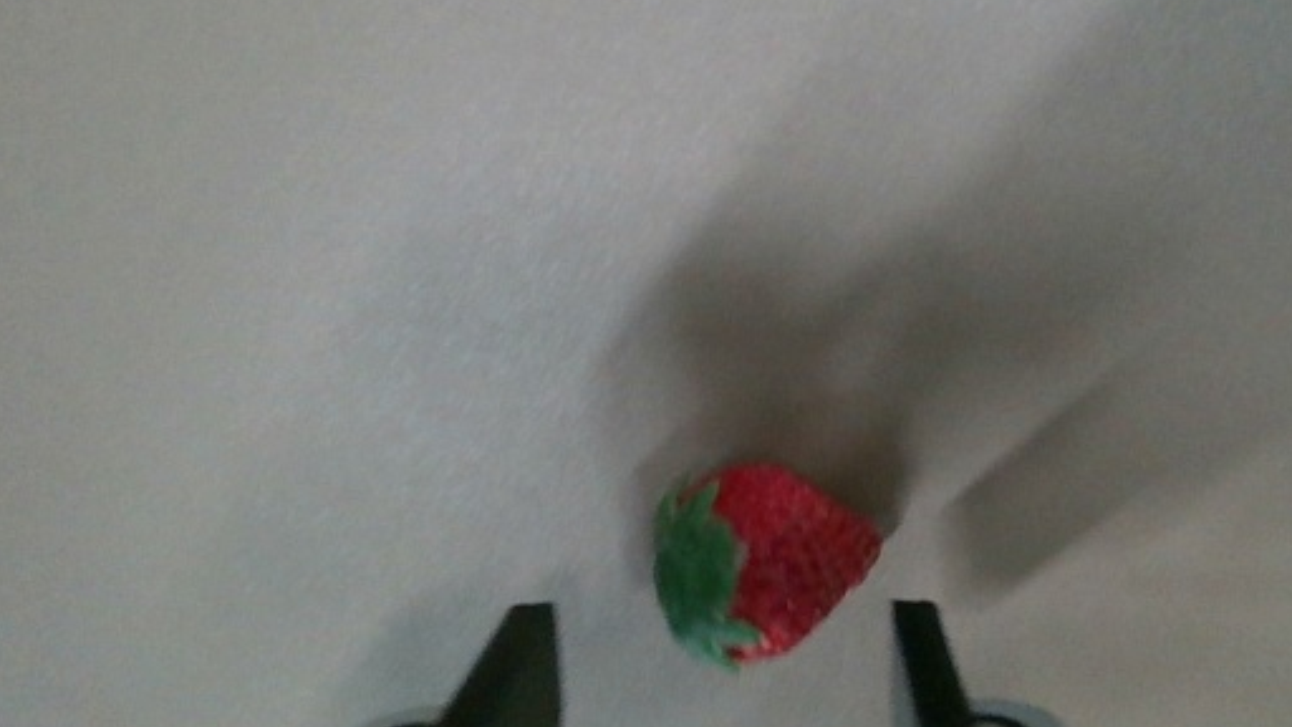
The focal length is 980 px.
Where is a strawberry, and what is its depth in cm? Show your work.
Location: (763, 564)
Opposite edges: (671, 629), (816, 484)
Size in the image = √((816 − 671)² + (629 − 484)²) = 205 px
Real size ≈ 3.2 cm
Depth = focal length × real size / size in the image = 980 × 3.2 / 205 = 15.3 cm
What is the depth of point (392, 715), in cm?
19.3
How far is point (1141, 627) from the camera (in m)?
0.170
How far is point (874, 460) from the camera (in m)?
0.166
